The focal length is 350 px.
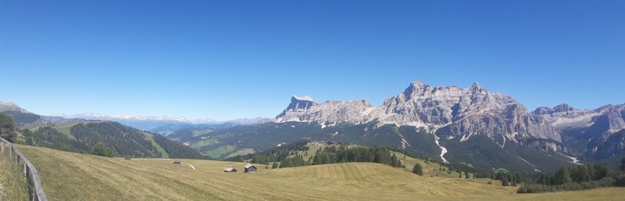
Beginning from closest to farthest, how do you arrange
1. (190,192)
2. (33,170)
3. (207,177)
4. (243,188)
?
(33,170), (190,192), (243,188), (207,177)

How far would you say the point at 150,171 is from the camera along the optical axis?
41.6 meters

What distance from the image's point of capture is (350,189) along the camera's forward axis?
7550cm

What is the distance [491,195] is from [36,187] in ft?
245

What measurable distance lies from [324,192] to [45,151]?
3937 centimetres

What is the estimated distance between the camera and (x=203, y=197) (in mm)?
32531

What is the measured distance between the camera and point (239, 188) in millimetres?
42062

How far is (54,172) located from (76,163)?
22.9ft

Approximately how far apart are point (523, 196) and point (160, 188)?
6030 cm

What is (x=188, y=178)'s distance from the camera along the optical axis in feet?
138

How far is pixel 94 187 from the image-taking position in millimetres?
26906

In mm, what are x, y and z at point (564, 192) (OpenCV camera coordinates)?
(48575, 17773, 66688)

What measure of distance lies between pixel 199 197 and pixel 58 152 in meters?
25.1

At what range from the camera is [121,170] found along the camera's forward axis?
38281 millimetres

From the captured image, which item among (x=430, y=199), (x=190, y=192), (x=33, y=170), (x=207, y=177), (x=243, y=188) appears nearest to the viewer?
(x=33, y=170)

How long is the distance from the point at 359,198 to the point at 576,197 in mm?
32903

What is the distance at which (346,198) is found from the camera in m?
49.6

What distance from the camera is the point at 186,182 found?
124 feet

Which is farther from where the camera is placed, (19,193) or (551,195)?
(551,195)

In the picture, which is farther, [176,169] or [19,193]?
[176,169]

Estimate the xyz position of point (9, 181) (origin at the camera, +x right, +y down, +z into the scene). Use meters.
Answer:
(-18.63, 4.95, 21.28)

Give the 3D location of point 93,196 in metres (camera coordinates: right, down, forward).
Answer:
(-15.35, 6.73, 24.23)

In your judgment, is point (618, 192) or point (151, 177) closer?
point (151, 177)
